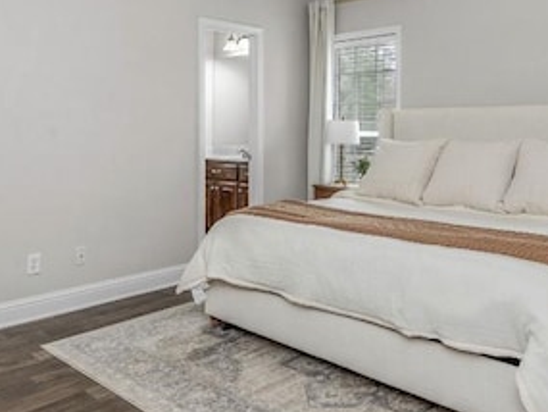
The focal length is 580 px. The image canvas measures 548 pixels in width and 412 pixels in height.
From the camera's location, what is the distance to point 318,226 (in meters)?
2.96

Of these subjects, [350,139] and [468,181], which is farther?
[350,139]

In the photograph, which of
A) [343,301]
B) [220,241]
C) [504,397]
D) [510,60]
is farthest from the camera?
[510,60]

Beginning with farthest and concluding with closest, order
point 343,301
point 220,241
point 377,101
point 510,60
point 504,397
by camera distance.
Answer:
point 377,101 > point 510,60 > point 220,241 > point 343,301 > point 504,397

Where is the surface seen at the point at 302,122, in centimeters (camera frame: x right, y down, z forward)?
(28, -83, 558)

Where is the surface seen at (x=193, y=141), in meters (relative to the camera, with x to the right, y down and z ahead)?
(-0.64, -0.53, 4.61)

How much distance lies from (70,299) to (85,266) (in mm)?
230

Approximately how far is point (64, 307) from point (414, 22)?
3.47m

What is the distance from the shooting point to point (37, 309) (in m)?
3.79

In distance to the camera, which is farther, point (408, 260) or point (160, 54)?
point (160, 54)

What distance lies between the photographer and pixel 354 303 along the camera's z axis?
8.76ft

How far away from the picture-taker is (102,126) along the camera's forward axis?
13.2 feet

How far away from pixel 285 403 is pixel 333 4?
379 cm

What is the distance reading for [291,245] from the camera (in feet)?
9.72

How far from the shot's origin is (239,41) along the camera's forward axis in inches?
257

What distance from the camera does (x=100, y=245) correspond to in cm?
410

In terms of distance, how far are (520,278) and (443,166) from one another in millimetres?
1711

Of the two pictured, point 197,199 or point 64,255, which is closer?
point 64,255

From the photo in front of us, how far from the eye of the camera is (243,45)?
650 centimetres

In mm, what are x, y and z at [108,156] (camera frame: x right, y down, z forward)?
(-1164, -358, 4072)

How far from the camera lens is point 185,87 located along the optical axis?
4.48m

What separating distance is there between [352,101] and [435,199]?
1.89 m

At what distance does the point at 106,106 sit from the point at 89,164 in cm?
42
